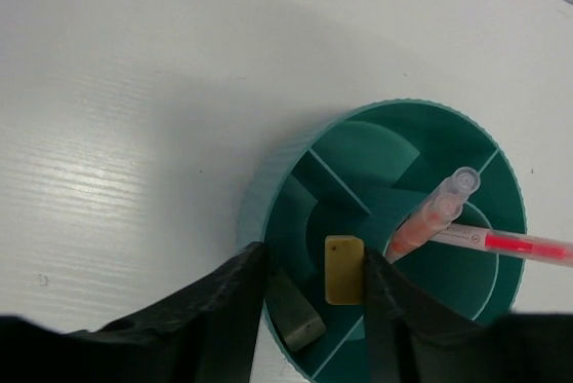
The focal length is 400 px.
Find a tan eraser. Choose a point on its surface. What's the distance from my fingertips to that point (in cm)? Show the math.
Where the fingertips would meet: pixel (311, 255), depth ≈ 14.9 cm
Tan eraser: pixel (344, 268), depth ≈ 14.2 cm
Forward = object depth - fingertip depth = 14.2 - 14.9 = -0.7 cm
Right of the fingertips ≈ 1.2 cm
Down from the fingertips ≈ 0.4 cm
Total distance = √(forward² + right² + down²) = √((-0.7)² + 1.2² + 0.4²) = 1.4 cm
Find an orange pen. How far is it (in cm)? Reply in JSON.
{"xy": [436, 212], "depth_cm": 12.4}
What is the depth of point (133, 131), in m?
0.230
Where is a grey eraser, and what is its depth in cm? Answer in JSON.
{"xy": [296, 317], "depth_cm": 19.0}
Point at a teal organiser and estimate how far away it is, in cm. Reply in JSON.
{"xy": [361, 149], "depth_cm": 25.8}
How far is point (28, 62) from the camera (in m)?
0.209
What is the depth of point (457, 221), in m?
0.182
